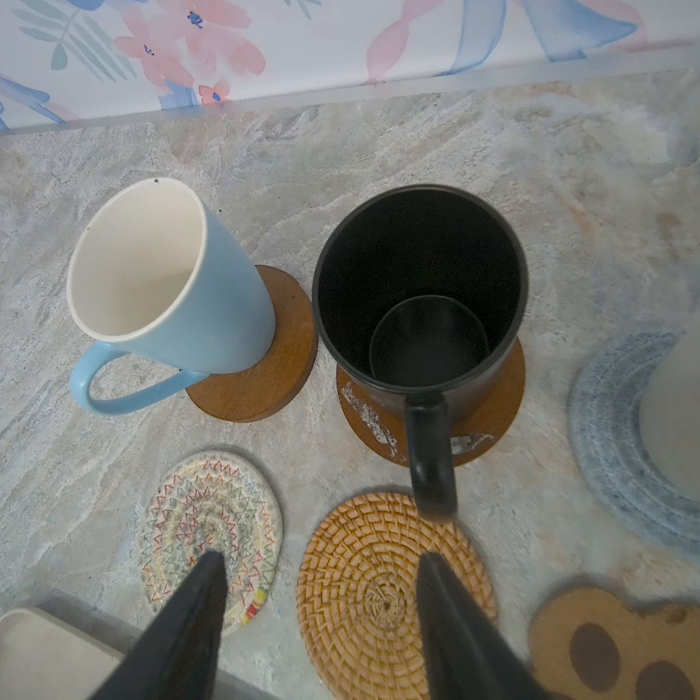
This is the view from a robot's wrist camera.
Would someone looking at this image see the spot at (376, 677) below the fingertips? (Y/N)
Y.
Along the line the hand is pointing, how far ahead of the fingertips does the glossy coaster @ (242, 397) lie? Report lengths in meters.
Roughly 0.165 meters.
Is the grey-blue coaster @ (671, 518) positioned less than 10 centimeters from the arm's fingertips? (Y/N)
N.
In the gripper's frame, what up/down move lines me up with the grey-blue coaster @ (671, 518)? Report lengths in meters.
You'd move 0.061 meters down.
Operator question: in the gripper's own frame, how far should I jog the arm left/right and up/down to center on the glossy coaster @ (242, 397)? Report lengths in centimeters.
Move the gripper 5.0 centimeters to the left and 6.1 centimeters down.
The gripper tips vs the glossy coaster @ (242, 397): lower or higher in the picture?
In the picture, the gripper tips appear lower than the glossy coaster @ (242, 397).
